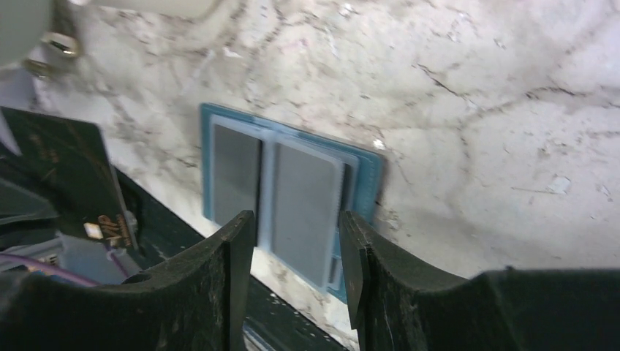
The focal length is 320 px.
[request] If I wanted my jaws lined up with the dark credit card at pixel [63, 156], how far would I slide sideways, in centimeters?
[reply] 11.9 centimeters left
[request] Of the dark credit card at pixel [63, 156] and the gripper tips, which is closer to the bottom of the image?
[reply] the gripper tips
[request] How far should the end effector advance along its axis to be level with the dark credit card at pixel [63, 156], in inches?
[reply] around 1.2 inches
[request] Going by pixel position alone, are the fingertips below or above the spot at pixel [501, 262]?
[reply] above
